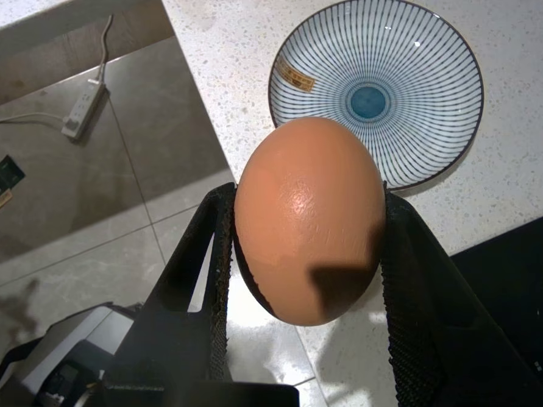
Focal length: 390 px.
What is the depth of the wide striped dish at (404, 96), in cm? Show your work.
Real size ≈ 18.0 cm
Edges: (291, 34), (474, 134)
Size in pixels = sqrt((474 - 291)^2 + (134 - 34)^2) = 209 px
Distance = focal length * real size / size in pixels = 390 * 18.0 / 209 = 33.6 cm
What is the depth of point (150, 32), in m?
1.41
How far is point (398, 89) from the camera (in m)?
0.35
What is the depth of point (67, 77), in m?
1.40
